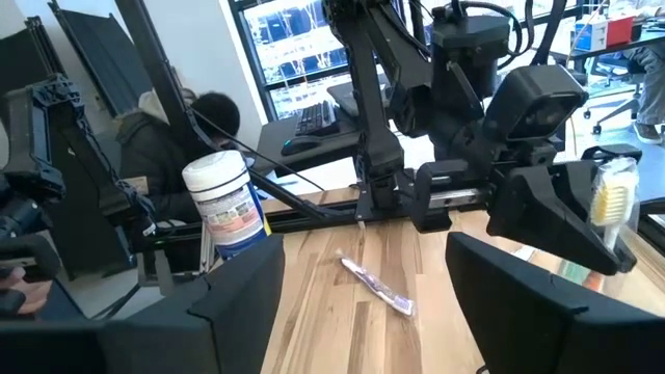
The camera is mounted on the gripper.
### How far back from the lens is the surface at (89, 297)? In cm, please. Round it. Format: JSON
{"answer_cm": 229}

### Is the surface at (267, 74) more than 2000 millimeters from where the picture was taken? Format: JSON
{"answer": true}

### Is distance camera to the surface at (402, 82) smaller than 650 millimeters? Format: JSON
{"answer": true}

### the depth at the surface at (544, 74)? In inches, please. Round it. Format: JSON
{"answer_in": 9}

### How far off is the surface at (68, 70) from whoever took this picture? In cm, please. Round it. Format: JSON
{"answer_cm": 235}

